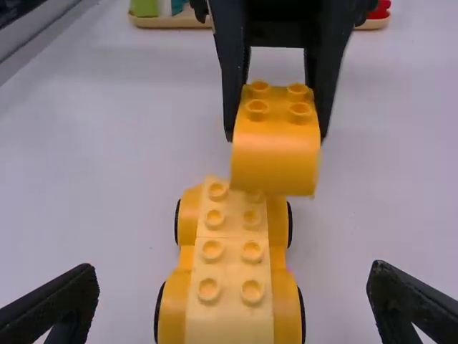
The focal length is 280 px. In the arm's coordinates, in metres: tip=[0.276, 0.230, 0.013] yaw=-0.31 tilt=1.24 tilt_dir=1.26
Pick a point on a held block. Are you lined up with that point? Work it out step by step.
Held block: pixel (275, 147)
Where the gripper would land, going straight down: (231, 295)
Error right in the image ~ 0.016 m
Error up in the image ~ 0.036 m
Image right, in the arm's axes = (cos(yaw), sin(yaw)) = (cos(-0.31), sin(-0.31)) = (0.952, -0.305)
Image up, in the arm's axes = (-sin(yaw), cos(yaw)) = (0.305, 0.952)
Move = error right * image right + error up * image up = 0.016 * (0.952, -0.305) + 0.036 * (0.305, 0.952) = (0.026, 0.029) m
Target = tip + move = (0.276, 0.230) + (0.026, 0.029) = (0.302, 0.259) m
Length of the move = sqrt(0.026**2 + 0.029**2) = 0.039 m
Lined up (within 0.02 m)? 0.039 >= 0.02, so no
